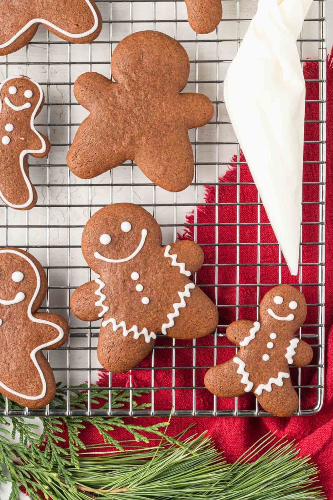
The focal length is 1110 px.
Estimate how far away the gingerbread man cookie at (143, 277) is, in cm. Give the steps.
Endpoints: (126, 202), (126, 371)
Real size ≈ 9.7 cm
Size in pixels = 371 - 202 = 169 px
Depth = focal length * real size / size in pixels = 1110 * 9.7 / 169 = 63.7 cm
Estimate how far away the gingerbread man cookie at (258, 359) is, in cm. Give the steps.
Endpoints: (297, 289), (259, 404)
Real size ≈ 7.1 cm
Size in pixels = sqrt((297 - 259)^2 + (404 - 289)^2) = 121 px
Depth = focal length * real size / size in pixels = 1110 * 7.1 / 121 = 65.1 cm
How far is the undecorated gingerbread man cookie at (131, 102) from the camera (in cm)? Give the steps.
Endpoints: (159, 32), (160, 188)
Real size ≈ 9.0 cm
Size in pixels = sqrt((160 - 159)^2 + (188 - 32)^2) = 156 px
Depth = focal length * real size / size in pixels = 1110 * 9.0 / 156 = 64.0 cm
